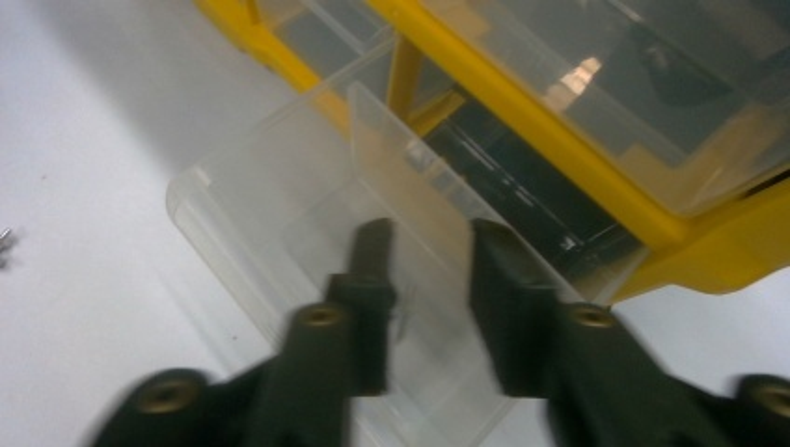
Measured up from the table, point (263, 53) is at two centimetres.
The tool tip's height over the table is eleven centimetres.
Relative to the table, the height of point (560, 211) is two centimetres.
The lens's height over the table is twenty-two centimetres.
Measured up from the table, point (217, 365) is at zero centimetres.
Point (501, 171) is two centimetres above the table.
